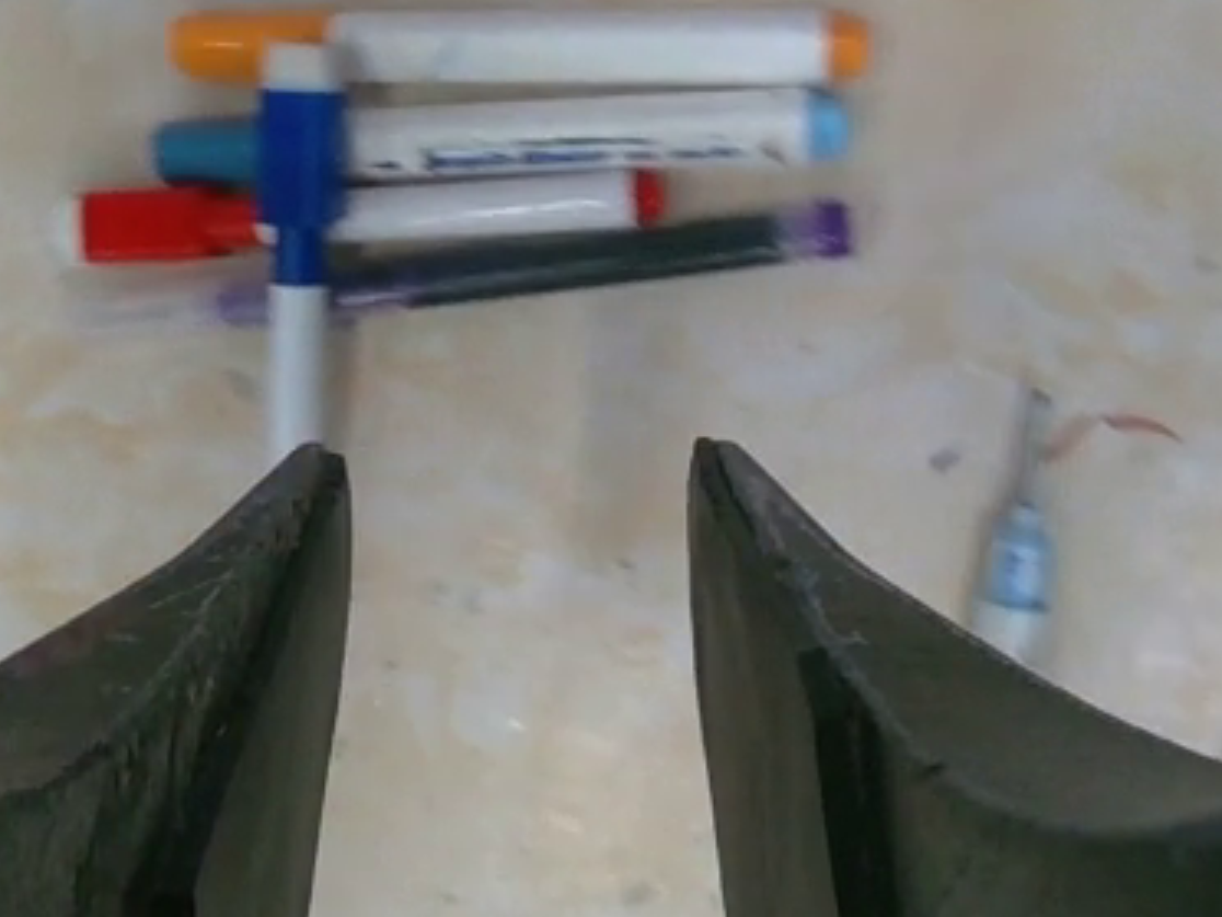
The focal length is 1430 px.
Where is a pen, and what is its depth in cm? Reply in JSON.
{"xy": [428, 44], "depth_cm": 25.0}
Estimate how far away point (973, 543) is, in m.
0.239
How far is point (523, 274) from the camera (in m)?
0.246
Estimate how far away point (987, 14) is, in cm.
24.0
